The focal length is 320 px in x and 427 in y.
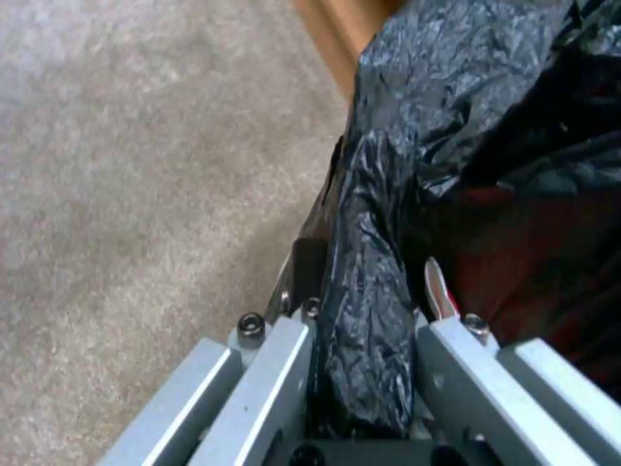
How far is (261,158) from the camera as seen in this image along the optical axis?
16.46 inches

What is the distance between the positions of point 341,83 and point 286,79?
0.379ft

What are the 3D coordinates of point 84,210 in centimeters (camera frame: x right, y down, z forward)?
(-20.3, -1.4, 28.3)

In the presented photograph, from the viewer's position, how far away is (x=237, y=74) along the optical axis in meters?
0.436

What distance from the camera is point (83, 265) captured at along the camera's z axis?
271mm

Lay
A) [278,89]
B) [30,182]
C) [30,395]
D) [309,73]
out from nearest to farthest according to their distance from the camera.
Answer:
1. [30,395]
2. [30,182]
3. [278,89]
4. [309,73]

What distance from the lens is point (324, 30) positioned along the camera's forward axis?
541 mm

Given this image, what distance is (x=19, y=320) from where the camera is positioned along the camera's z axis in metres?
0.238

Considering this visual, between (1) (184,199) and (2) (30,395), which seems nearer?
(2) (30,395)

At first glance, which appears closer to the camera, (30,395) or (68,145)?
(30,395)

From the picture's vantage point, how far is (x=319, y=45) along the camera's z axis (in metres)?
0.555

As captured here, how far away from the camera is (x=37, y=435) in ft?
0.743

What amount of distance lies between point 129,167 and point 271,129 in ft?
0.625

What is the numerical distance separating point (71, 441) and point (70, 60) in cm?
26.6

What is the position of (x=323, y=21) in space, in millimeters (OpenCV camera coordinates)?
(25, -269, 537)

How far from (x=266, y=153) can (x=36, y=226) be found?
0.815ft

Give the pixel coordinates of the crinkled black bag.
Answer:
(369,273)

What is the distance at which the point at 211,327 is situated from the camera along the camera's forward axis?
0.320 m
